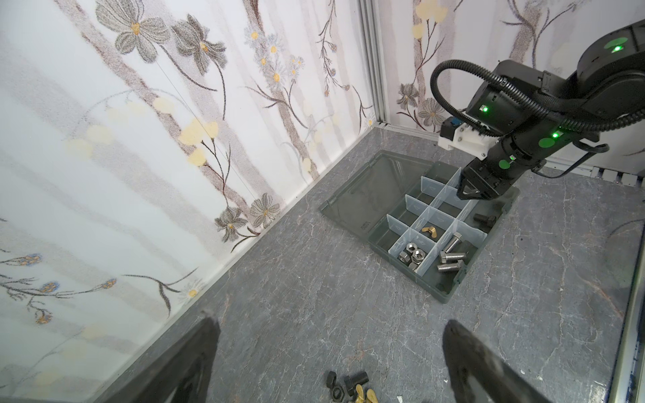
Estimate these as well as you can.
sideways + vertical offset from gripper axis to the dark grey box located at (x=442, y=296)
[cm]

Right by 20.7 centimetres, down by 24.2 centimetres.

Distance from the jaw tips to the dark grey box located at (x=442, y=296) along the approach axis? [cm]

22.6 centimetres.

